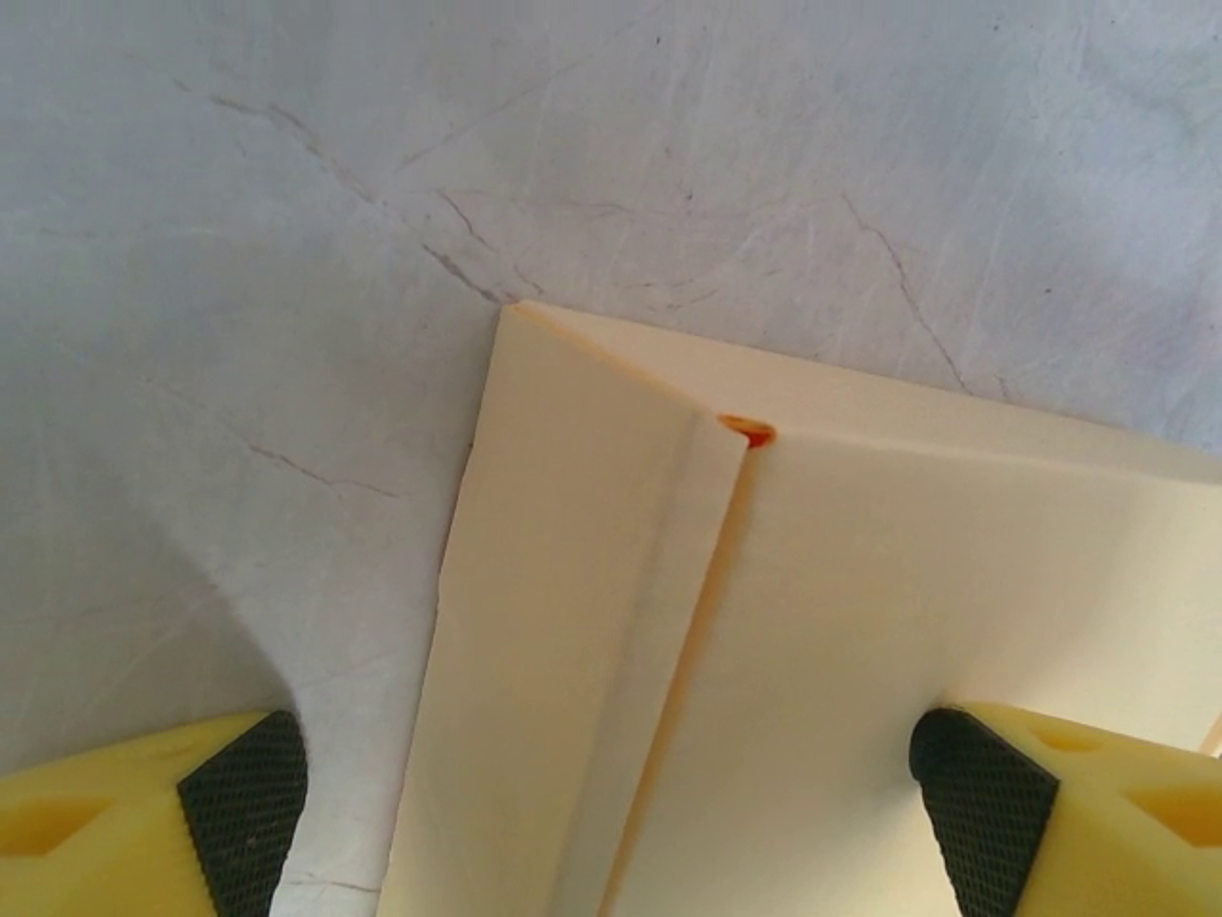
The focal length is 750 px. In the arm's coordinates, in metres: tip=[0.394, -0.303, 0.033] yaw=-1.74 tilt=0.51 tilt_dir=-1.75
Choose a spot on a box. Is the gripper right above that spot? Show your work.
Box: at (841, 631)
Going straight down, the gripper lands at: (606, 744)
Gap right in the picture: about 0.018 m
Gap up in the picture: about 0.022 m
Picture right, in the arm's axes = (cos(yaw), sin(yaw)) = (cos(-1.74), sin(-1.74)) = (-0.168, -0.986)
Picture up, in the arm's axes = (-sin(yaw), cos(yaw)) = (0.986, -0.168)
Move = gap right * picture right + gap up * picture up = 0.018 * (-0.168, -0.986) + 0.022 * (0.986, -0.168) = (0.019, -0.021) m
Goal = tip + move = (0.394, -0.303) + (0.019, -0.021) = (0.413, -0.324) m
Length of the move = sqrt(0.019^2 + (-0.021)^2) = 0.028 m
Lined up (within 0.02 m)? 0.028 >= 0.02, so no
